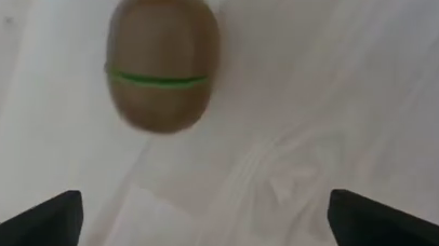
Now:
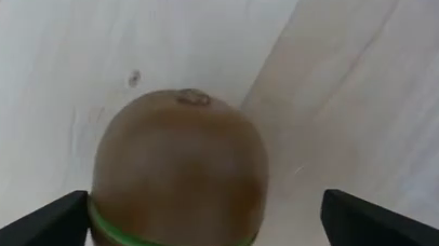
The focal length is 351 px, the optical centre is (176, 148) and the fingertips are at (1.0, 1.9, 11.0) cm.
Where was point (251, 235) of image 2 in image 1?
[206, 73]
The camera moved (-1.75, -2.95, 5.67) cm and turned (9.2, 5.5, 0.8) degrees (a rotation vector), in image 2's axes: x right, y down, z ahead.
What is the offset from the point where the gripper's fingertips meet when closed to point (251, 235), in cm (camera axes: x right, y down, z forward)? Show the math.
Match in image 1: (206, 73)
Lens distortion: small
With the camera's turn undone = (206, 73) rotated by (-9.2, -5.5, -0.8) degrees = (171, 130)
Disparity in y = 130 − 235 = -105 px
Pixels from centre = 130 − 148 = -18 px
Depth = (focal length × move down − pixels from centre × move ahead) / disparity = (351 × (-2.95) − (-18) × 5.67) / (-105) = (-1035.45 − (-102.06)) / (-105) = -933.39 / (-105) = 8.9 cm
Right of the camera = (x − centre x) × depth / focal length = (251 − 176) × 8.9 / 351 = 1.9 cm
Down from the camera = (y − centre y) × depth / focal length = (235 − 148) × 8.9 / 351 = 2.2 cm
Offset = (right, down, depth) − fingertips = (1.9, 2.2, 8.9) − (1.0, 1.9, 11.0) = (0.9, 0.3, -2.1) cm
If I closed now, would that point be between the fingertips? yes
